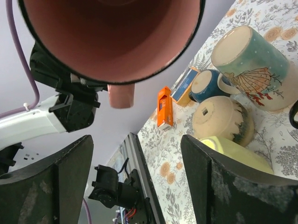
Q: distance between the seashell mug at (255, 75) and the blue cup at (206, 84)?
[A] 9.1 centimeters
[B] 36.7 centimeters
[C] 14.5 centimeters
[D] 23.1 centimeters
[C]
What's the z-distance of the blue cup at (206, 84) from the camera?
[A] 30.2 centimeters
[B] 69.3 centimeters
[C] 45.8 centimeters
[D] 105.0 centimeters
[C]
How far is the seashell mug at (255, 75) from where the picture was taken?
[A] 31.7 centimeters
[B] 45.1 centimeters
[A]
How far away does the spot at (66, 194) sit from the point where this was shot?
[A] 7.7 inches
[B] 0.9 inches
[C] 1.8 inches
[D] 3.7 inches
[D]
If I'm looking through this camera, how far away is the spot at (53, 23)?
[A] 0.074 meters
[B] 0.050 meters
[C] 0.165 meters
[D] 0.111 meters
[D]
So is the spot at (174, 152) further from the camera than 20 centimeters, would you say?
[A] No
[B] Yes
[B]
